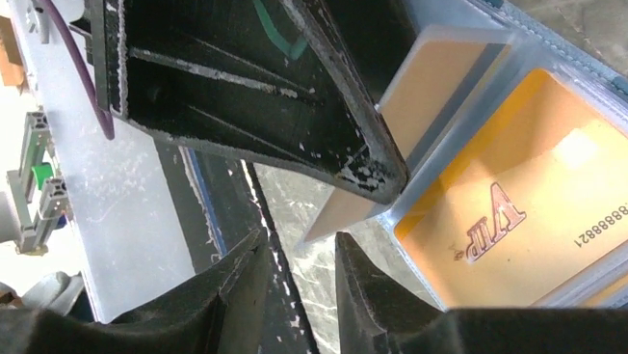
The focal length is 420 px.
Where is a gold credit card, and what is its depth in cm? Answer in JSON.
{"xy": [550, 189], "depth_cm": 13.0}
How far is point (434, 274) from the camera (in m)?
0.167
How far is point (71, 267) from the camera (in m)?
1.011
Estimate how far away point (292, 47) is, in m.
0.105
